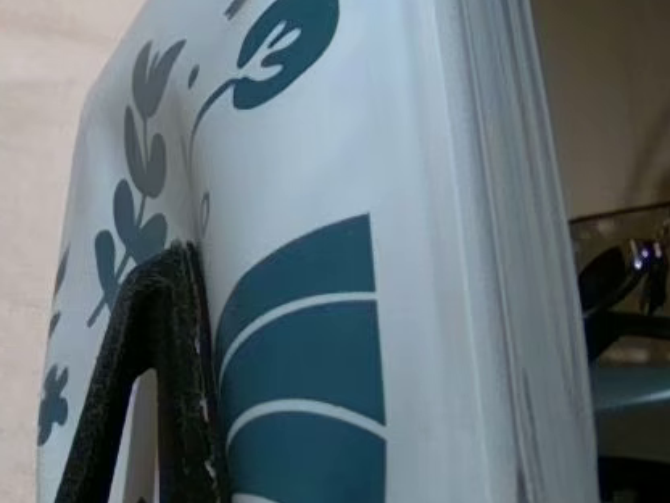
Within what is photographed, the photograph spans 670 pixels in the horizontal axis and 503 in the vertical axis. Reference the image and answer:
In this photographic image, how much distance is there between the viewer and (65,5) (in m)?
0.317

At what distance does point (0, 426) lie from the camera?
246 mm

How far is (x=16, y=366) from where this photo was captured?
0.835 ft

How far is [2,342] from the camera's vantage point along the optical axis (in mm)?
257

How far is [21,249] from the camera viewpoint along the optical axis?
272 mm

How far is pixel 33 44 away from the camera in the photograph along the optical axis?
0.308 meters
